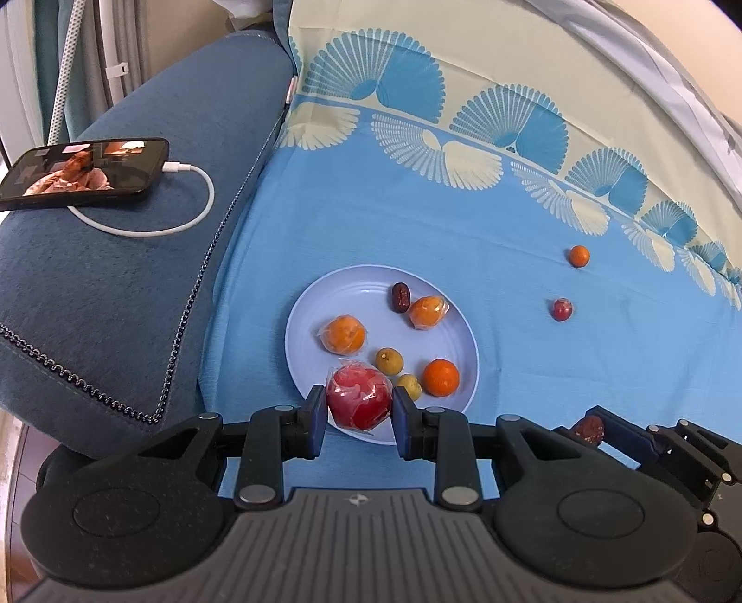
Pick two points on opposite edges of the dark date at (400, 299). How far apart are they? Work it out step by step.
Physical size ≈ 3.4 cm
Edge pixels: (400, 282), (400, 313)
Size in the image = 313 − 282 = 31 px
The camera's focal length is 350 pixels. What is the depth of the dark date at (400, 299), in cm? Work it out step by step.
Distance from the camera = focal length × physical size ÷ size in the image = 350 × 3.4 ÷ 31 = 38.4 cm
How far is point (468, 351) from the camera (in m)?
0.349
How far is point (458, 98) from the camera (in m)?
0.541
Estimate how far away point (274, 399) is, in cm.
29.6
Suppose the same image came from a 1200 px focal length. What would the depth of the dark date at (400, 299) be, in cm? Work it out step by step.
Distance from the camera = focal length × physical size ÷ size in the image = 1200 × 3.4 ÷ 31 = 131.6 cm
